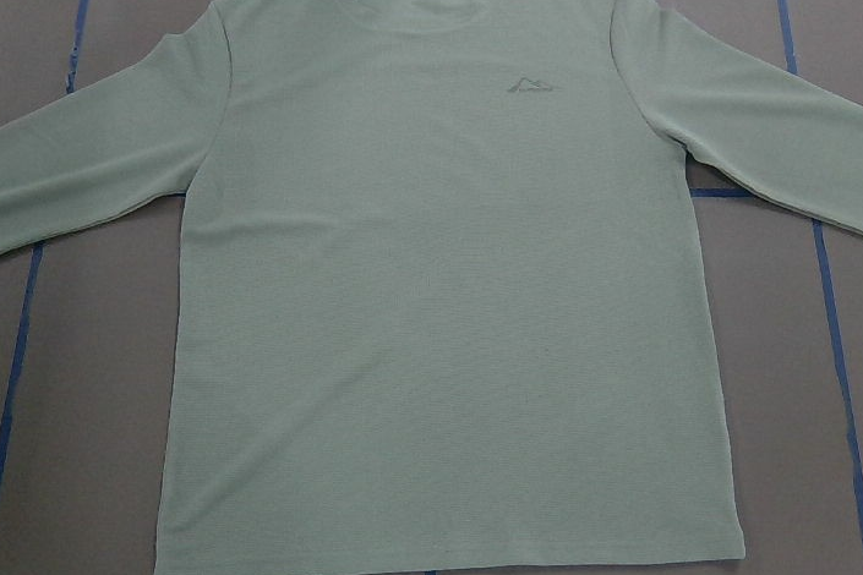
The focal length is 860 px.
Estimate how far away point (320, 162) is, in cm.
90.7
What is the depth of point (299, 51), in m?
0.958
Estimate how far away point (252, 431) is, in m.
0.803
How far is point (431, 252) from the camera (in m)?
0.869
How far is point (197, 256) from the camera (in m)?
0.866
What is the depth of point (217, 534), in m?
0.772
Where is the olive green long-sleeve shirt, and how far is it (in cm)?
(440, 305), 85.0 cm
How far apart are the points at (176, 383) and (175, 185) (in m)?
0.210
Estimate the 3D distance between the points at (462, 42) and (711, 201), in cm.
32.7
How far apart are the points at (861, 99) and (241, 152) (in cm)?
67.7
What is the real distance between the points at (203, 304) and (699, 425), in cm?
49.6
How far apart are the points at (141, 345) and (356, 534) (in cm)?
28.0
